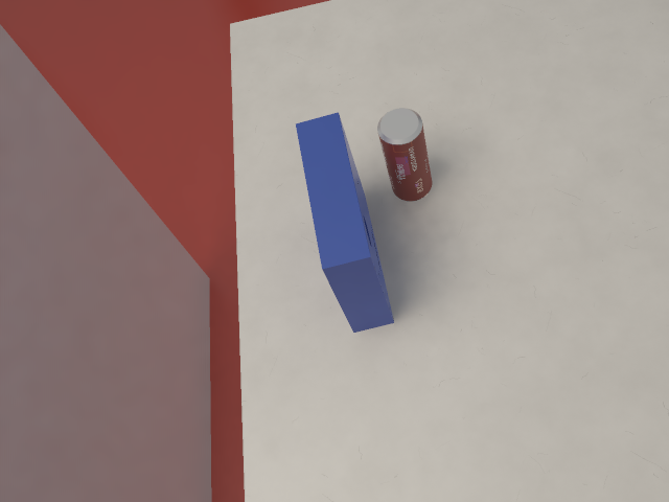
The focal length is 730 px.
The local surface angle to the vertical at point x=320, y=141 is 90 deg.
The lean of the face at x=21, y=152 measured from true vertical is 0 deg.
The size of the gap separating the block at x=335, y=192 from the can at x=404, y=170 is 37 mm.
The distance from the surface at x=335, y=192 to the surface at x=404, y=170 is 147 mm.
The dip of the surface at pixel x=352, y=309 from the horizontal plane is 90 deg.
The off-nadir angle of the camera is 30 deg.
